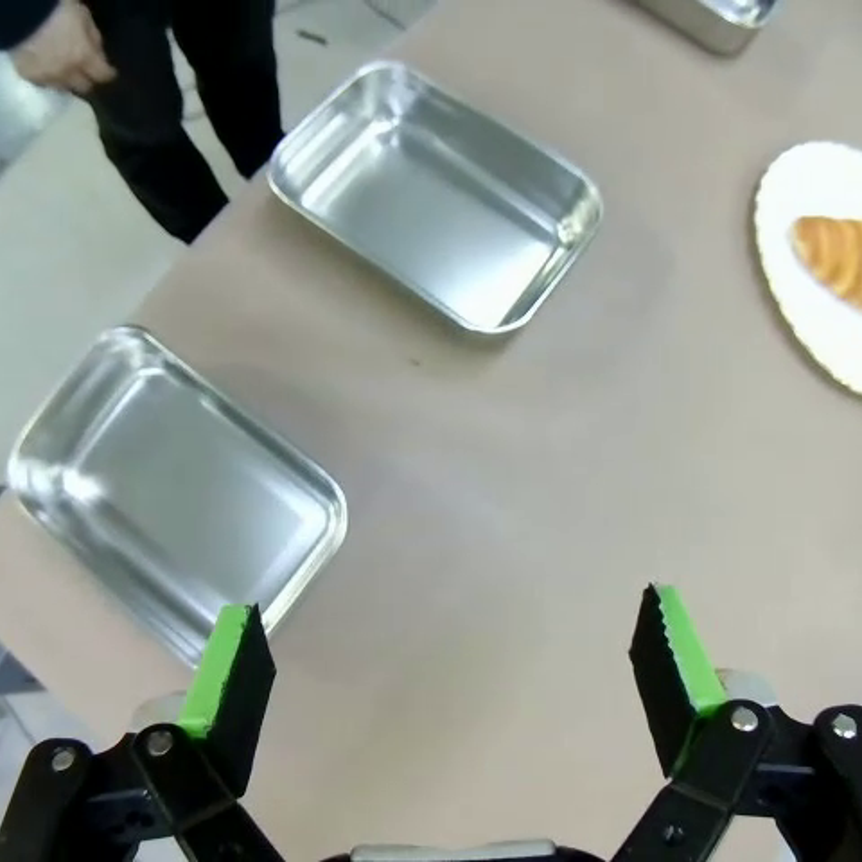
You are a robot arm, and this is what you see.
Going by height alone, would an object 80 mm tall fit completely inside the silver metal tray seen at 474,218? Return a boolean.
false
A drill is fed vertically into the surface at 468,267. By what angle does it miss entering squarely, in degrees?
around 3 deg
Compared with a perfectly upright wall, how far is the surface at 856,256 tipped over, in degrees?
around 68 deg
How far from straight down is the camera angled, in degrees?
around 10 deg
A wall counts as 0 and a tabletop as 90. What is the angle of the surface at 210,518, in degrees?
around 88 deg
